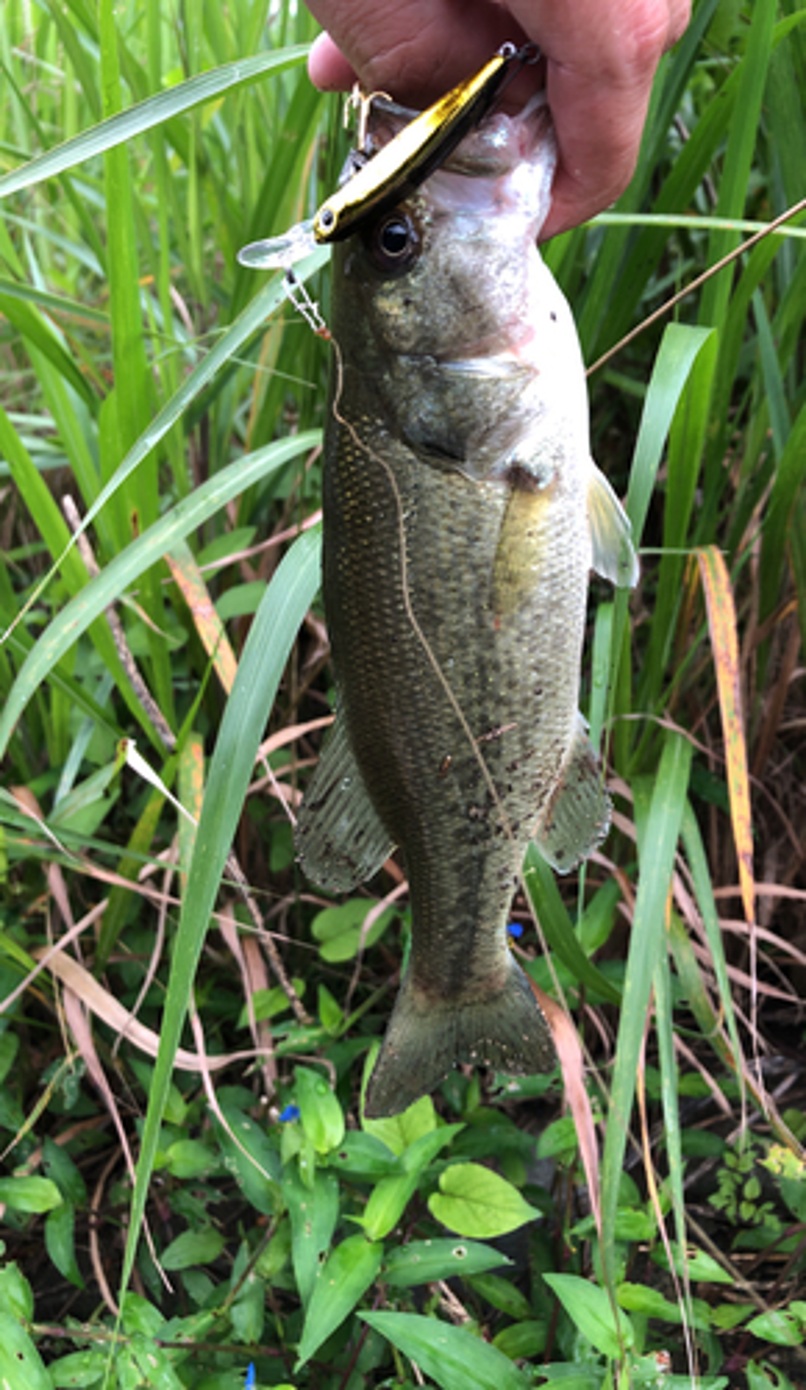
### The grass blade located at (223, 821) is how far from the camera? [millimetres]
around 355 mm

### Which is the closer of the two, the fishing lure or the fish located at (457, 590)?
the fishing lure

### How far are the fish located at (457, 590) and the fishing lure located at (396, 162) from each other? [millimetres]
around 109 mm

